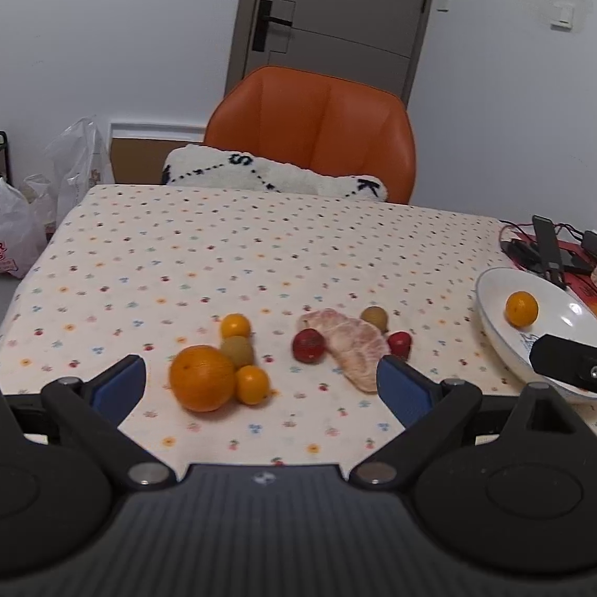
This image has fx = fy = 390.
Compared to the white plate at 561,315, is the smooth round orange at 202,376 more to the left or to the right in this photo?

left

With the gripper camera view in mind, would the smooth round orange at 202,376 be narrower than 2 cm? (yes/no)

No.

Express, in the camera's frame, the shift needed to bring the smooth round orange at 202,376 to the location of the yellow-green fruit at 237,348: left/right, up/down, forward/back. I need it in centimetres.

1.7 right, 0.8 up, 4.2 forward

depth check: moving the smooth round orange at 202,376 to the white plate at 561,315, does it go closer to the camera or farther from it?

farther

